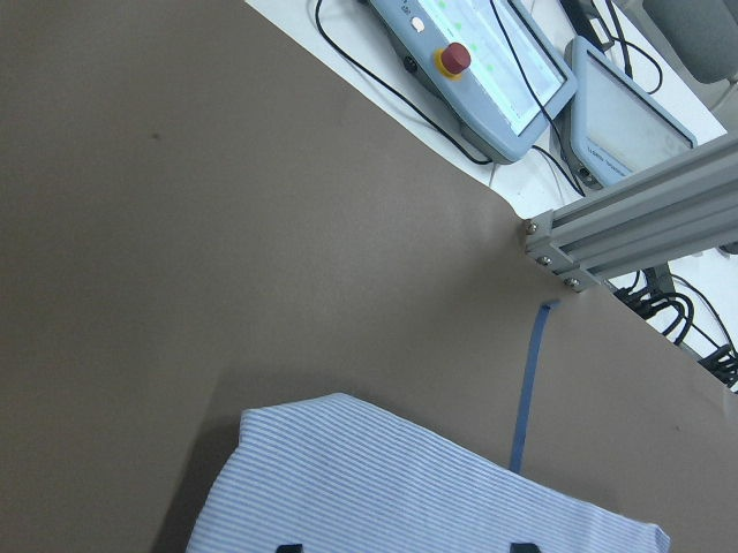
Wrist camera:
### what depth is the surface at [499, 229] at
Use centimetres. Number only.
39.6

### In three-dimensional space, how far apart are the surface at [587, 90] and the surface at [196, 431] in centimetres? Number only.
67.2

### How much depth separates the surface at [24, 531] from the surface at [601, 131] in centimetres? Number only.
50.3

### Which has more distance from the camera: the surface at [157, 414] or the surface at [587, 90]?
surface at [587, 90]

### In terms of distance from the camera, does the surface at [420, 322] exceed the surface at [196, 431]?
Yes

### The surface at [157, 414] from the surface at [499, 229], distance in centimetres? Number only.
26.7

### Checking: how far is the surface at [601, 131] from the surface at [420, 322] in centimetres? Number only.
50.5

